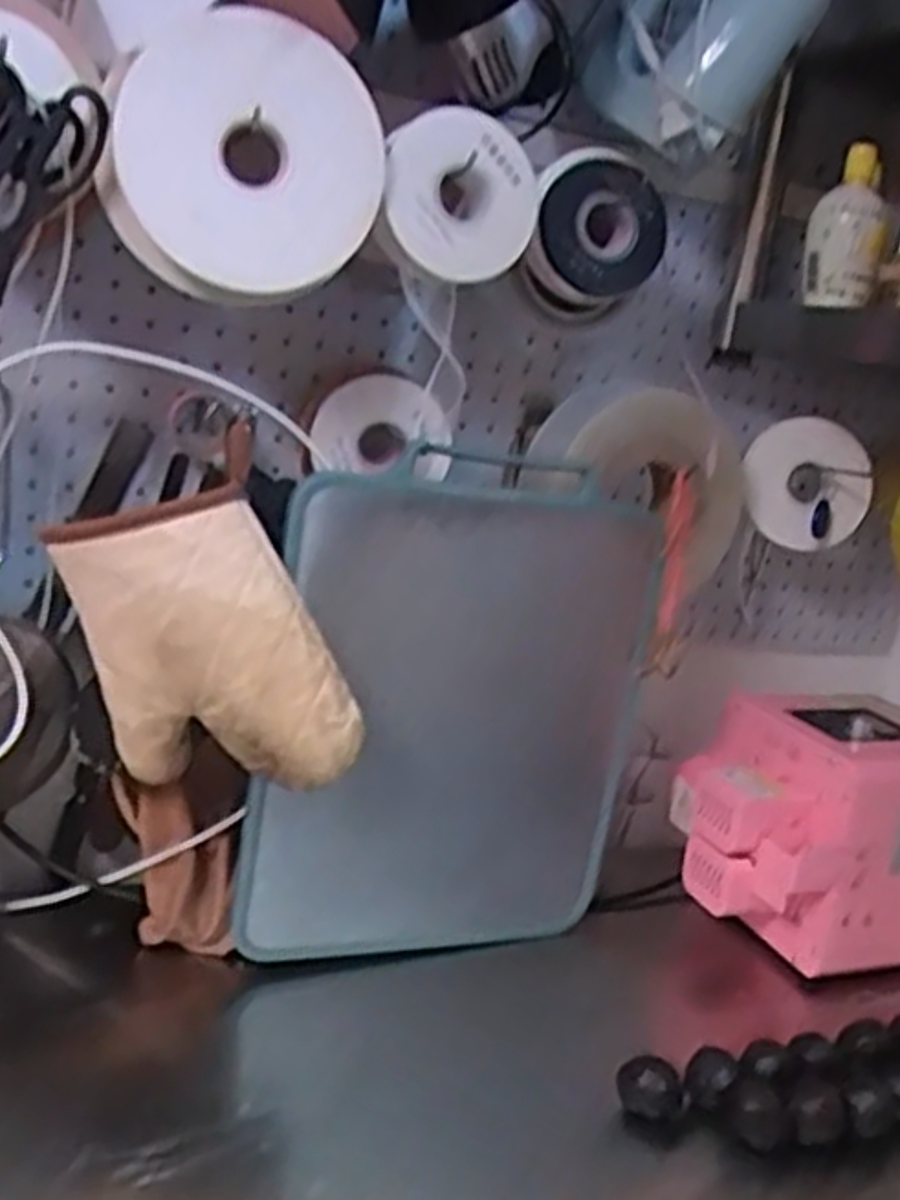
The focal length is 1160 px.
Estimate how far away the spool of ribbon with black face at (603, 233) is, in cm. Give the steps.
Opposite edges: (593, 146), (593, 320)
Real size ≈ 12.4 cm
Size in pixels = 320 - 146 = 174 px
Distance = focal length · real size / size in pixels = 1160 · 12.4 / 174 = 82.7 cm
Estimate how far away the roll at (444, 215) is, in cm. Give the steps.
Opposite edges: (456, 106), (456, 285)
Real size ≈ 11.6 cm
Size in pixels = 285 - 106 = 179 px
Distance = focal length · real size / size in pixels = 1160 · 11.6 / 179 = 75.2 cm
